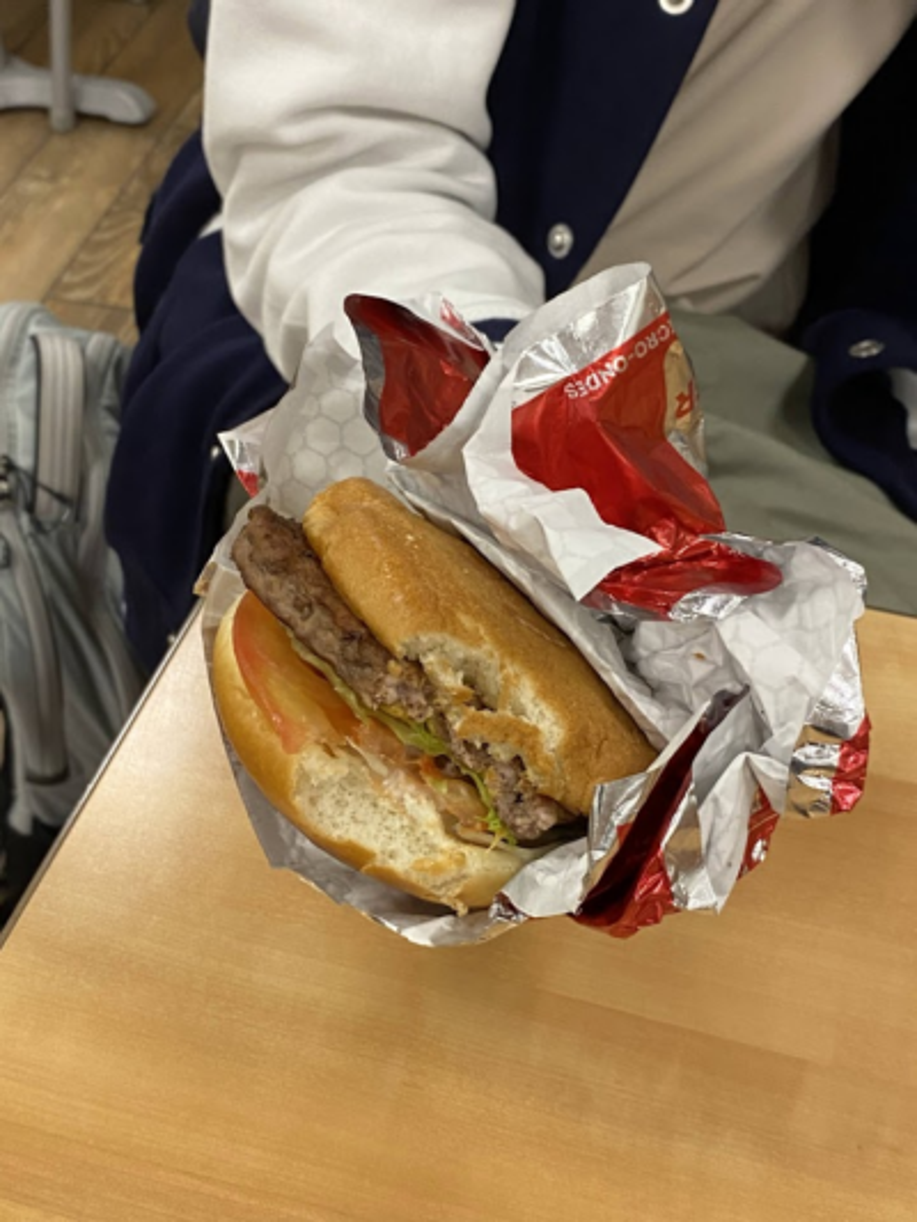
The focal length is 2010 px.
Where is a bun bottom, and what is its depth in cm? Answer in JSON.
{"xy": [358, 805], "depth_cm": 51.8}
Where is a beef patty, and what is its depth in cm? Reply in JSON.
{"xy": [370, 661], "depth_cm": 51.6}
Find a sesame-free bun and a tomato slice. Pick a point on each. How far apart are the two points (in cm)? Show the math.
Sesame-free bun: at (473, 640), depth: about 50.8 cm
Tomato slice: at (287, 682), depth: about 53.3 cm
Offset in the image plane: about 5.0 cm
Depth offset = 53.3 - 50.8 = 2.5 cm
Distance = sqrt(offset in the image plane^2 + depth offset^2) = sqrt(5.0^2 + 2.5^2) = 5.6 cm
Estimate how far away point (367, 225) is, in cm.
66.3
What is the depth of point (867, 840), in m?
0.578
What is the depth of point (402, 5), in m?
0.662
